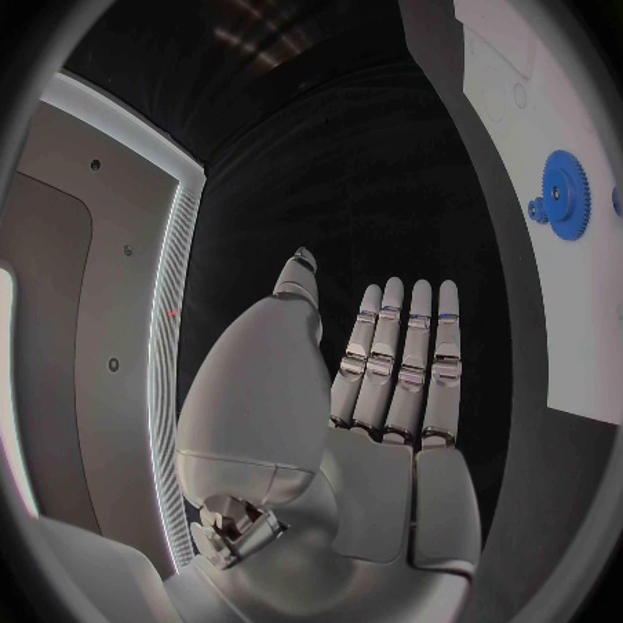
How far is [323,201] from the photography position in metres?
0.622

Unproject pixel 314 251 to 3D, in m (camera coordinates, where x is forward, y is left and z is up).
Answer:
(0.621, -0.011, 0.162)

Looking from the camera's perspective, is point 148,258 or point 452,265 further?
point 148,258

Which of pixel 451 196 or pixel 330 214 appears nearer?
pixel 451 196

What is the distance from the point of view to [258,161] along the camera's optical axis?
0.839 m

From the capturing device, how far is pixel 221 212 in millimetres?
938

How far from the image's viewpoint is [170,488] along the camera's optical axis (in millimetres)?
832

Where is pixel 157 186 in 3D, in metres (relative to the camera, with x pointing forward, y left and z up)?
(0.887, 1.007, 0.663)

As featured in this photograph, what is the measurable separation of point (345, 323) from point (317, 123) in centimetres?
72.5

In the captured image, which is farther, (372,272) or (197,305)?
(197,305)

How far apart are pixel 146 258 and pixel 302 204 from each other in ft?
3.314

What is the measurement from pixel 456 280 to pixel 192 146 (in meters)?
1.633

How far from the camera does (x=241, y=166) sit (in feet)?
2.986

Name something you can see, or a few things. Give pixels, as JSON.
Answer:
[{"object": "board", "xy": [586, 319]}]

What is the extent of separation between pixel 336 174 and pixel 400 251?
0.331m

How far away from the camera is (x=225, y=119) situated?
882mm

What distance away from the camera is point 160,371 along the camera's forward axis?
930 millimetres

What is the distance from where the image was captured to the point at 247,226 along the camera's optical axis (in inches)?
31.56
